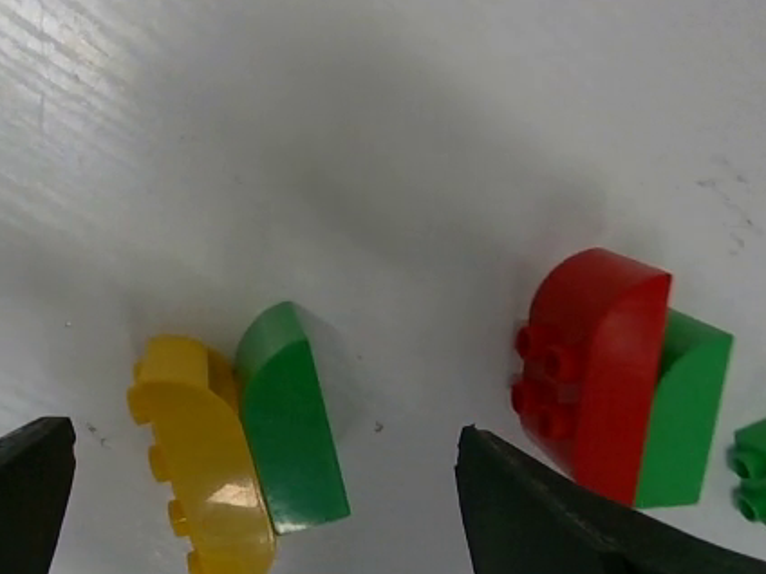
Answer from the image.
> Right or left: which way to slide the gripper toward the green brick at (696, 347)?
Confirmed: right.
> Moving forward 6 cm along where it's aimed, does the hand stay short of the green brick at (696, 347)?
no
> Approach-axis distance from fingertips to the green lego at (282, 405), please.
The green lego at (282, 405) is 1.3 cm ahead.
